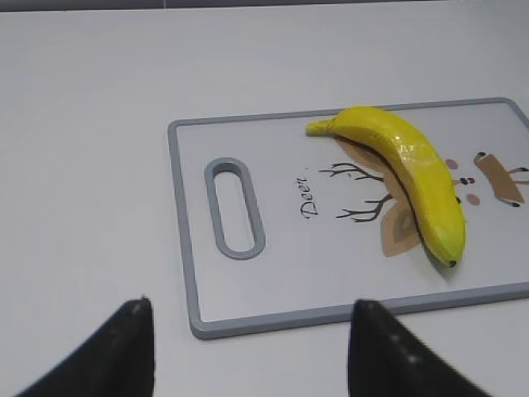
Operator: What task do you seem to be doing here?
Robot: I seem to be handling a banana on a cutting board, either placing it there or about to pick it up.
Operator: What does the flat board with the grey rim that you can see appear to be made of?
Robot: Probably plastic
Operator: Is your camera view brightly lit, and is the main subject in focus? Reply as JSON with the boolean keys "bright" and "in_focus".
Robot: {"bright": true, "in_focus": true}
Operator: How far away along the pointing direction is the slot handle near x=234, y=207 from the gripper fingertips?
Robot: 0.317 m.
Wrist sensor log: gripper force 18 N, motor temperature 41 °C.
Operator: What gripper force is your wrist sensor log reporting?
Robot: The gripper force is 18 N.
